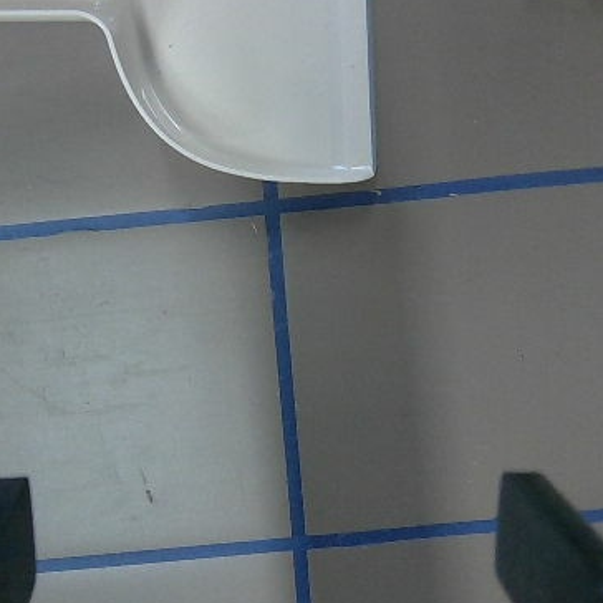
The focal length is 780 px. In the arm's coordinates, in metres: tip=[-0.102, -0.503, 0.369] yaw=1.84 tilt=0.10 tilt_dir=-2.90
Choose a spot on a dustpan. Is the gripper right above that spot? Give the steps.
Dustpan: at (246, 40)
Going straight down, the gripper lands at: (237, 292)
Error right in the image ≈ 0.008 m
Error up in the image ≈ 0.164 m
Image right, in the arm's axes = (cos(yaw), sin(yaw)) = (cos(1.84), sin(1.84)) = (-0.266, 0.964)
Image up, in the arm's axes = (-sin(yaw), cos(yaw)) = (-0.964, -0.266)
Move = error right × image right + error up × image up = 0.008 × (-0.266, 0.964) + 0.164 × (-0.964, -0.266) = (-0.160, -0.036) m
Target = tip + move = (-0.102, -0.503) + (-0.160, -0.036) = (-0.262, -0.539) m
Length of the move = √((-0.160)² + (-0.036)²) = 0.164 m
Lined up (within 0.02 m)? 0.164 ≥ 0.02, so no
